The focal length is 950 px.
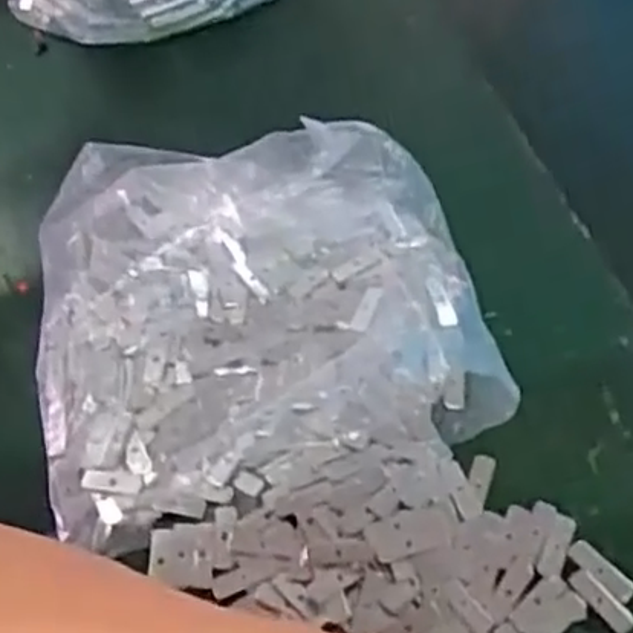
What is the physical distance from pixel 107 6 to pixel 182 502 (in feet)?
0.795

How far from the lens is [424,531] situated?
0.348 metres

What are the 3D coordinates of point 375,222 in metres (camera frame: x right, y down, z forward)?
(0.026, -0.042, 0.424)

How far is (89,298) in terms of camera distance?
0.404m

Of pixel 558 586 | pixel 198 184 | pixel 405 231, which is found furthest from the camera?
pixel 405 231

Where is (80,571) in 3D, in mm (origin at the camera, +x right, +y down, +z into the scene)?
(-72, 77, 283)

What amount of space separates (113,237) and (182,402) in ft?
0.273

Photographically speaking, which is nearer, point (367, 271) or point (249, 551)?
point (249, 551)

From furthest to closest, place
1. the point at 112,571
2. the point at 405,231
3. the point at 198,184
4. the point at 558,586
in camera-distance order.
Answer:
the point at 405,231, the point at 198,184, the point at 558,586, the point at 112,571

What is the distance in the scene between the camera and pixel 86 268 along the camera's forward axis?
16.01 inches

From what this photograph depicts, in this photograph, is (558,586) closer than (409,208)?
Yes

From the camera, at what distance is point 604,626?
0.336m

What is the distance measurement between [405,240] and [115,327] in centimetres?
13.4

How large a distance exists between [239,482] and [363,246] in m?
0.123

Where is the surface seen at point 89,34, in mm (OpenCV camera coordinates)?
(-116, -144, 478)

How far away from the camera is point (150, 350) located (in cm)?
39.2

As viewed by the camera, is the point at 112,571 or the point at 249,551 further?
the point at 249,551

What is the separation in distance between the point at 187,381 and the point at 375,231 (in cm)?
11.1

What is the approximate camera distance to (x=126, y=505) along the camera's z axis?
1.177 ft

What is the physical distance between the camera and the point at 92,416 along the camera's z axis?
0.375 metres

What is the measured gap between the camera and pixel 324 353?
1.279 ft

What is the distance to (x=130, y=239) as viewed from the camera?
0.413m
